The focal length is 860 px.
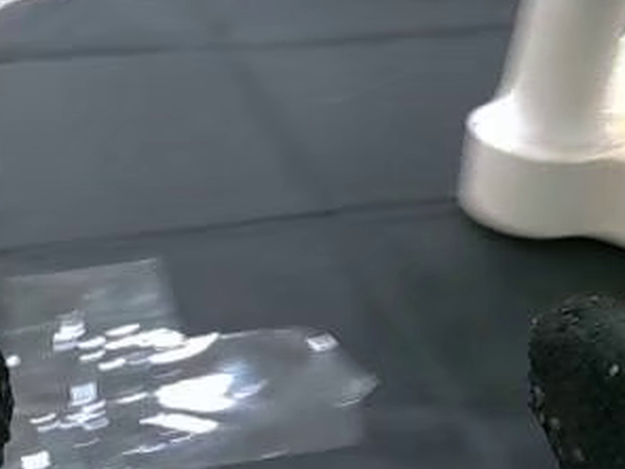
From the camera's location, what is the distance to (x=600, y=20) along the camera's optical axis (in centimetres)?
30.1

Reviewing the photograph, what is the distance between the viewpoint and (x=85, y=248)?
315 millimetres

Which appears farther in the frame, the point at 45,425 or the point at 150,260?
the point at 150,260

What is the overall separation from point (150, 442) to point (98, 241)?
0.106 metres

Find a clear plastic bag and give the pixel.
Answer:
[167, 391]

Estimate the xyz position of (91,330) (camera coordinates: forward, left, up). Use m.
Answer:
(0.273, 0.071, -0.031)

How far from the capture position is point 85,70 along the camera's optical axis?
0.459m

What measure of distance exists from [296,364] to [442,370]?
44mm

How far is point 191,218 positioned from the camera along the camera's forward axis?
0.336 metres

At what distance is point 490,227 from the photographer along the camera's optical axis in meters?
0.341

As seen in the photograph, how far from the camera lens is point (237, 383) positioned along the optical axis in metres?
0.256

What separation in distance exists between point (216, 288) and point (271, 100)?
163 mm

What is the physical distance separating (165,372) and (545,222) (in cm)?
15.7

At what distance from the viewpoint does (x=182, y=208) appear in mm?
342

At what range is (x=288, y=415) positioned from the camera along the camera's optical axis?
24.6 centimetres

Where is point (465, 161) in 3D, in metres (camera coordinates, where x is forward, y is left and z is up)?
(0.387, -0.066, 0.031)
